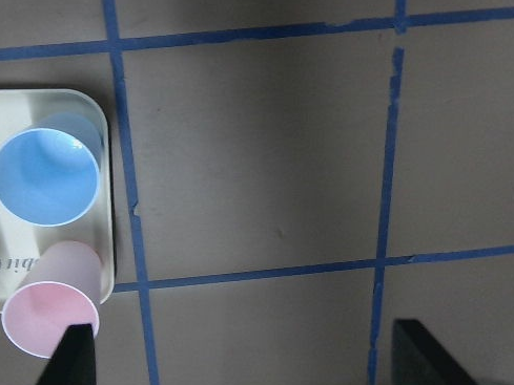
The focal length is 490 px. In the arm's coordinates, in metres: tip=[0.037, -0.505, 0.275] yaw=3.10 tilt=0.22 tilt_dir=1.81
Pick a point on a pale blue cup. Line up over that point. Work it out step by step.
Pale blue cup: at (46, 166)
Spot straight below the gripper: (197, 119)
Error right in the picture ≈ -0.131 m
Error up in the picture ≈ -0.031 m
Picture right, in the arm's axes = (cos(yaw), sin(yaw)) = (cos(3.10), sin(3.10)) = (-0.999, 0.042)
Picture up, in the arm's axes = (-sin(yaw), cos(yaw)) = (-0.042, -0.999)
Move = error right × picture right + error up × picture up = -0.131 × (-0.999, 0.042) + (-0.031) × (-0.042, -0.999) = (0.132, 0.025) m
New position = tip + move = (0.037, -0.505) + (0.132, 0.025) = (0.169, -0.480) m
Distance to move = √(0.132² + 0.025²) = 0.134 m
Lined up to begin with (within 0.02 m)? 0.134 ≥ 0.02, so no
